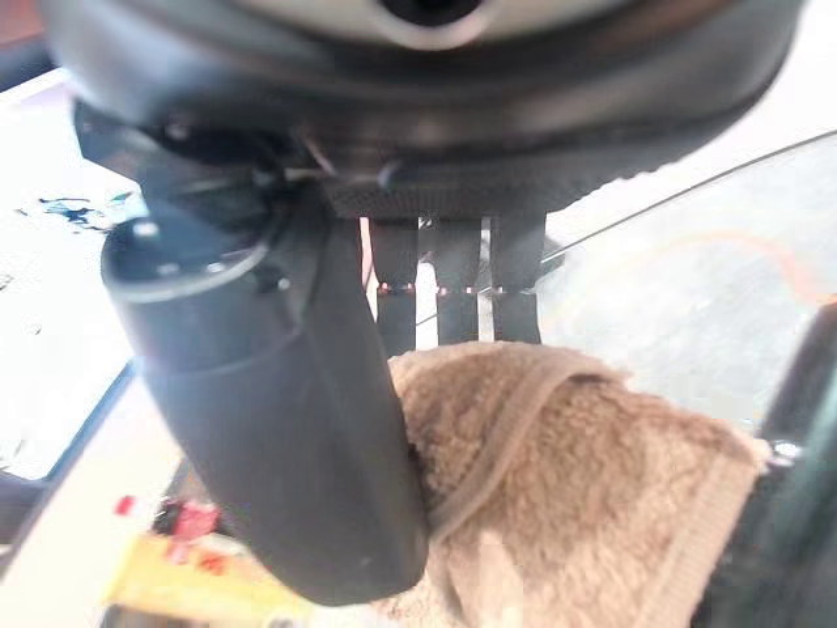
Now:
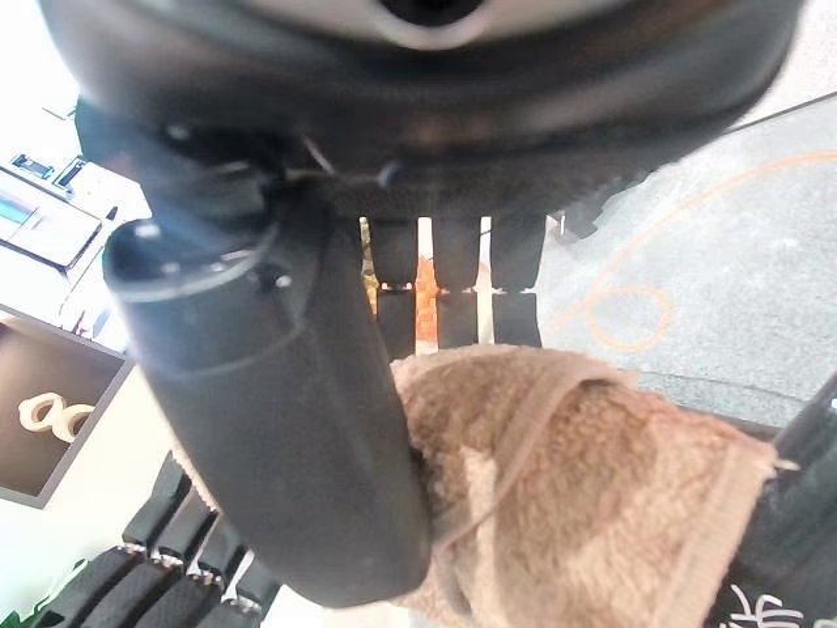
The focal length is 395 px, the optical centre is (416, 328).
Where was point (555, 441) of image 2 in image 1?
moved
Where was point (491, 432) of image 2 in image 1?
moved
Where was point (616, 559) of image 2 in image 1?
moved
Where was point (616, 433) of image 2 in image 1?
moved
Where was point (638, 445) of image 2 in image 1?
moved
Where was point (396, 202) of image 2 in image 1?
on the gripper
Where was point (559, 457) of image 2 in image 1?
moved
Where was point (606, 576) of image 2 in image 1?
moved
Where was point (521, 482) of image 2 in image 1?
moved
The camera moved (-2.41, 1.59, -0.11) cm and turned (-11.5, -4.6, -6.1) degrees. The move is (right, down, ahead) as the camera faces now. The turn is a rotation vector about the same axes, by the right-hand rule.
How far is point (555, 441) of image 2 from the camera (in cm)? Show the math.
Same point in image 1: it moved, so can't triangulate
Depth ≈ 7.0 cm
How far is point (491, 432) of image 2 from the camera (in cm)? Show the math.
Same point in image 1: it moved, so can't triangulate
Depth ≈ 6.9 cm
